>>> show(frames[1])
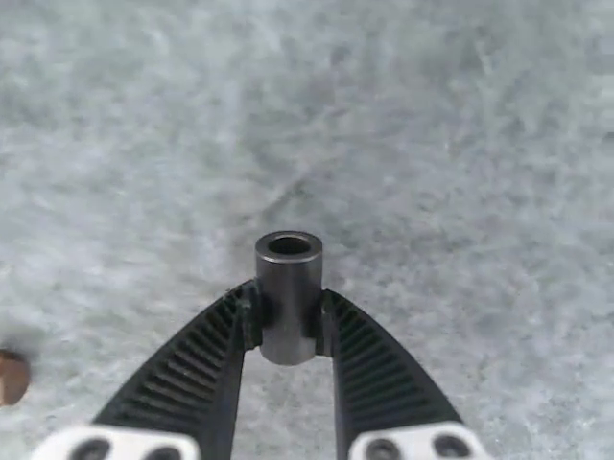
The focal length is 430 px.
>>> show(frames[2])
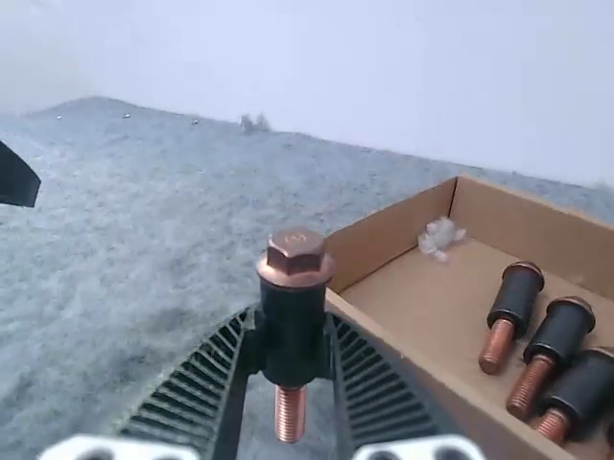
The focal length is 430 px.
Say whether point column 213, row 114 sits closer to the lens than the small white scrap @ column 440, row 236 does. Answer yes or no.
No.
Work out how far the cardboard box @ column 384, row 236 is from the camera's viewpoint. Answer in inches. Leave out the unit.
9.8
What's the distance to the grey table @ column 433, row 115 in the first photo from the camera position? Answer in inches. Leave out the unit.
5.0
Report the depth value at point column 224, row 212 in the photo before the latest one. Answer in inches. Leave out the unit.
5.3
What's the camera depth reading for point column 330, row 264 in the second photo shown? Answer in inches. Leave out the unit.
4.3
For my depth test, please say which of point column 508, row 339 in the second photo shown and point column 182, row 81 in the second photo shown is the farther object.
point column 182, row 81 in the second photo shown
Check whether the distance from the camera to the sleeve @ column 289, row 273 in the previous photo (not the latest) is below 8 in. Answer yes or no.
Yes.
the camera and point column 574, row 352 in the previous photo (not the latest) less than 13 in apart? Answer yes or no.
Yes.
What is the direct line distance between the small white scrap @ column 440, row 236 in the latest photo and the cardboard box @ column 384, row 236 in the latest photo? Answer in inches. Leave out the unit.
1.7
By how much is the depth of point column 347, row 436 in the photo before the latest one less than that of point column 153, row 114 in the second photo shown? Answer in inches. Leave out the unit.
19.5
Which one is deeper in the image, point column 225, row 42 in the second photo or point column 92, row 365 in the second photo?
point column 225, row 42 in the second photo
